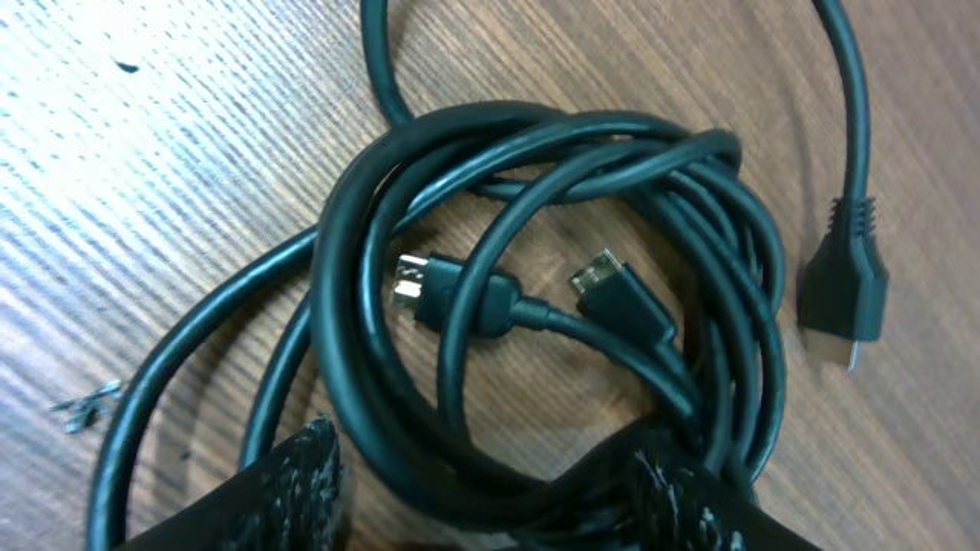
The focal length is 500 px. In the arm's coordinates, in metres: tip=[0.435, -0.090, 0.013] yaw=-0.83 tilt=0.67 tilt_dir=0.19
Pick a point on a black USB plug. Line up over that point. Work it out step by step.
Black USB plug: pixel (620, 305)
Spot straight below the gripper: (477, 447)
Offset right in the picture ≈ 0.039 m
Offset up in the picture ≈ 0.029 m
Picture right, in the arm's axes = (cos(yaw), sin(yaw)) = (cos(-0.83), sin(-0.83)) = (0.675, -0.738)
Picture up, in the arm's axes = (-sin(yaw), cos(yaw)) = (0.738, 0.675)
Move = offset right × picture right + offset up × picture up = 0.039 × (0.675, -0.738) + 0.029 × (0.738, 0.675) = (0.048, -0.009) m
Target = tip + move = (0.435, -0.090) + (0.048, -0.009) = (0.483, -0.099) m
Length of the move = √(0.048² + (-0.009)²) = 0.049 m
Lined up before moving (within 0.02 m)? 0.049 ≥ 0.02, so no
